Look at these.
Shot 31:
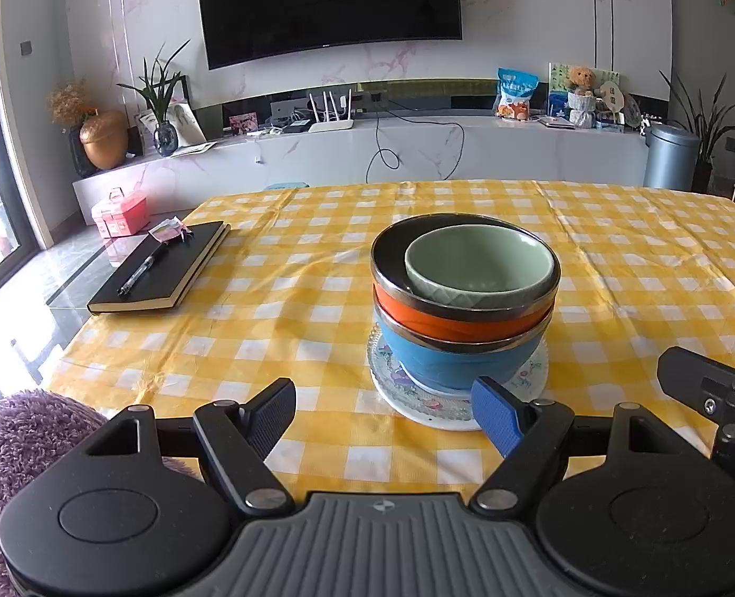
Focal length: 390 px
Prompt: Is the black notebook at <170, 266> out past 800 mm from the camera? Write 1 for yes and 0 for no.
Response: 0

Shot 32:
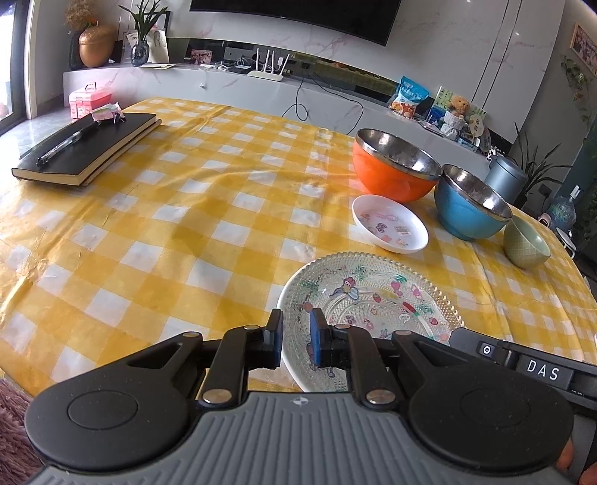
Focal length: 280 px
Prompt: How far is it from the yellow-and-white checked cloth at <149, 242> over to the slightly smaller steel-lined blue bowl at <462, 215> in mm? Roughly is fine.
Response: Straight line: 333 mm.

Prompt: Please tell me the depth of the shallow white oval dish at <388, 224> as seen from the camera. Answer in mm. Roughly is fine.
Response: Roughly 302 mm from the viewpoint.

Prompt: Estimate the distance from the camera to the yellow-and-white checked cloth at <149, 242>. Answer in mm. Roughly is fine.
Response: The camera is 202 mm from the yellow-and-white checked cloth at <149, 242>.

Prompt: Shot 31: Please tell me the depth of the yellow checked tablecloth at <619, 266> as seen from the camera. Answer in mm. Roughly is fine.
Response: It's 392 mm away.

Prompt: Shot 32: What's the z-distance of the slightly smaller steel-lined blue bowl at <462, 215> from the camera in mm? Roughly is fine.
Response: Somewhere near 296 mm.

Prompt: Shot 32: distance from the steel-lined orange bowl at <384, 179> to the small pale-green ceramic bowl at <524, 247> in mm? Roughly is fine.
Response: My estimate is 232 mm.

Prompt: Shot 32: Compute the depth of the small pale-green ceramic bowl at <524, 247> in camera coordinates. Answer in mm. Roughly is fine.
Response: The small pale-green ceramic bowl at <524, 247> sits about 296 mm away.

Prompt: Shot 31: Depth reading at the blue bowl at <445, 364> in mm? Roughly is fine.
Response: Looks like 220 mm.

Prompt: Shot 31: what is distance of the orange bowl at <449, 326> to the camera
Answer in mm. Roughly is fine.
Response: The orange bowl at <449, 326> sits about 205 mm away.

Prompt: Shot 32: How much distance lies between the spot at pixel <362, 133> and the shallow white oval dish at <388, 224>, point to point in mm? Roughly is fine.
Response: Approximately 130 mm.

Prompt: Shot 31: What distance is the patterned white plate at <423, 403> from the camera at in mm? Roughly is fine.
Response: It's about 259 mm away.

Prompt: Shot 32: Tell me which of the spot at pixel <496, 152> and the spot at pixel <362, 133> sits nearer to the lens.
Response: Closer: the spot at pixel <362, 133>

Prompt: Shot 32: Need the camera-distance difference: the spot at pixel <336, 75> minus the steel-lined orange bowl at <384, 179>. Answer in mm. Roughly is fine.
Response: Approximately 1106 mm.

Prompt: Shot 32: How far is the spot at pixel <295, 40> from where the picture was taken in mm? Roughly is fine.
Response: Close to 1264 mm.

